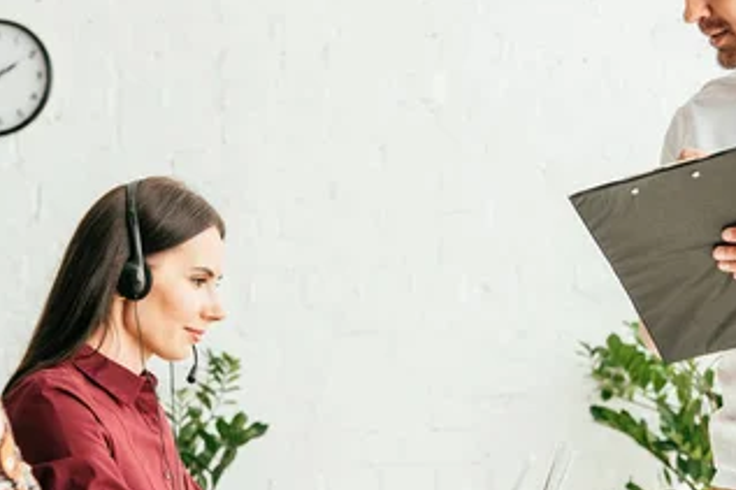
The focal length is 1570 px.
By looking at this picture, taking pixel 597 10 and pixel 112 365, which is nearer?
pixel 112 365

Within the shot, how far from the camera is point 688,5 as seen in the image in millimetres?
2153

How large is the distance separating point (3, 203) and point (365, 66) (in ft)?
3.29

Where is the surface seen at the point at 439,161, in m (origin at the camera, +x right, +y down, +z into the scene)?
(0.17, -0.20, 3.82)

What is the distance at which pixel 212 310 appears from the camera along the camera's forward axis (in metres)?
2.28

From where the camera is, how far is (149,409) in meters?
2.22

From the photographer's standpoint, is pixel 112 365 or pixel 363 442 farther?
pixel 363 442

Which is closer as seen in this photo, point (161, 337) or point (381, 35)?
point (161, 337)

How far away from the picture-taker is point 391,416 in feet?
12.4

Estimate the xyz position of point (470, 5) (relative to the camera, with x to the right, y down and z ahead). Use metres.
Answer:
(0.25, -0.58, 3.84)

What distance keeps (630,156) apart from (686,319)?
5.75ft

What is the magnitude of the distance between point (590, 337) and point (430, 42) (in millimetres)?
815

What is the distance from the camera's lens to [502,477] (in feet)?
12.2

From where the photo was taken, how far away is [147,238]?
2207 millimetres

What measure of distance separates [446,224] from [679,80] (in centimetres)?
64

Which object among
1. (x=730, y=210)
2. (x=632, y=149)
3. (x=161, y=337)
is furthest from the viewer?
(x=632, y=149)

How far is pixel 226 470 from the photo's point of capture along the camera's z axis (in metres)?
3.82

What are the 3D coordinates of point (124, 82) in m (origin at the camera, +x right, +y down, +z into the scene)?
(-0.62, -0.41, 3.99)

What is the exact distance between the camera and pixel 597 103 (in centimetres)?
377

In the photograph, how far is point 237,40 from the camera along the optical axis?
3.94 m

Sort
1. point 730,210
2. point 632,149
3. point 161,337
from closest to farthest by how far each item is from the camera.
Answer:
point 730,210 → point 161,337 → point 632,149

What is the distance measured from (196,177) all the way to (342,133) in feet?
1.27

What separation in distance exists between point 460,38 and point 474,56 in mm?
57
